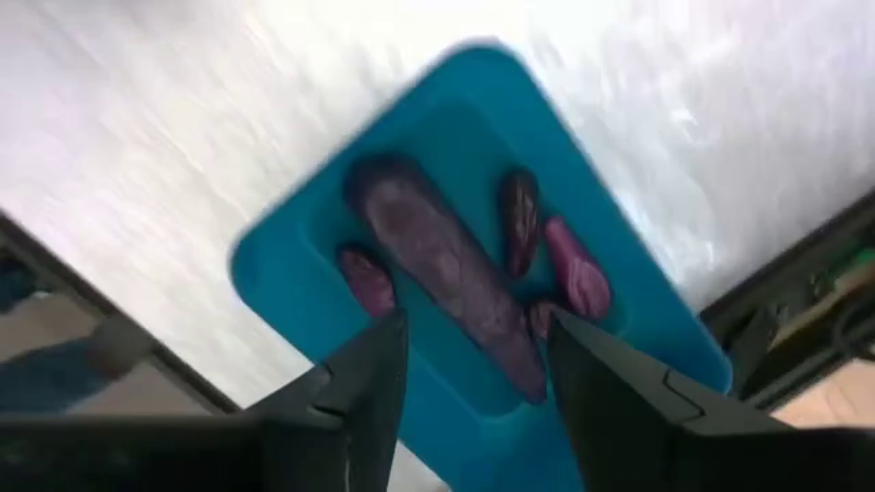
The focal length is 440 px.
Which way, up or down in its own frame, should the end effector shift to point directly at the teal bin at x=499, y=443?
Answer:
Down
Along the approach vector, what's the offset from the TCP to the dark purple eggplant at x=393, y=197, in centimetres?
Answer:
7.4 centimetres
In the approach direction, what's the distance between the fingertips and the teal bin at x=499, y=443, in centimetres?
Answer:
8.9 centimetres
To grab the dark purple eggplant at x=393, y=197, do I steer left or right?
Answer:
Left
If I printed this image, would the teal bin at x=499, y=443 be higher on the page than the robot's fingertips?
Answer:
No
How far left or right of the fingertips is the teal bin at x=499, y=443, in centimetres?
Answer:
2.2 centimetres right
